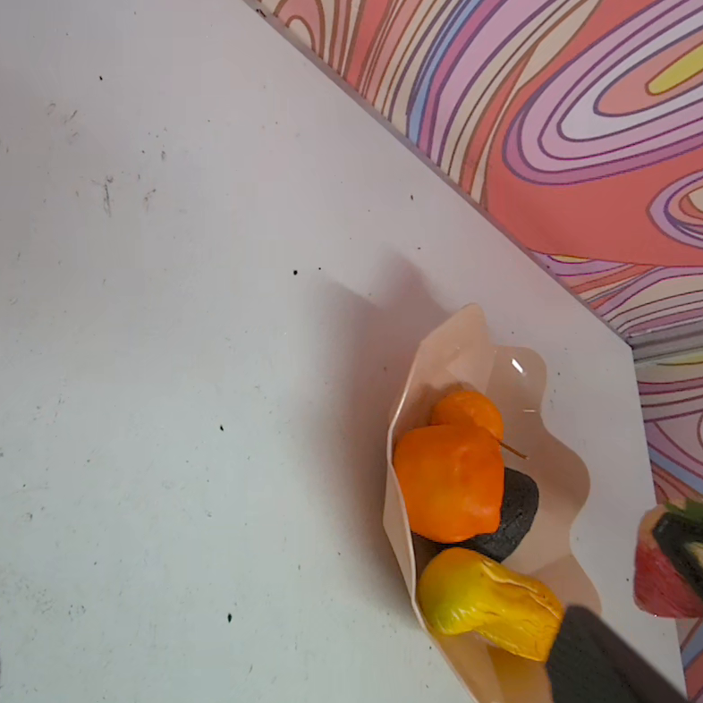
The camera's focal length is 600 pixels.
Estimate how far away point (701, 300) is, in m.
0.82
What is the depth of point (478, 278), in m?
0.61
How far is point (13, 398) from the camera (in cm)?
27.3
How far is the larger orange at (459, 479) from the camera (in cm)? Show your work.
Physical size ≈ 6.7 cm
Edge pixels: (402, 494), (503, 468)
Apparent size = √((503 - 402)² + (494 - 468)²) = 104 px
Distance from the camera = focal length · physical size / apparent size = 600 · 6.7 / 104 = 38.7 cm
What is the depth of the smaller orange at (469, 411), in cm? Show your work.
Physical size ≈ 4.9 cm
Edge pixels: (437, 403), (502, 419)
Apparent size = √((502 - 437)² + (419 - 403)²) = 67 px
Distance from the camera = focal length · physical size / apparent size = 600 · 4.9 / 67 = 43.9 cm
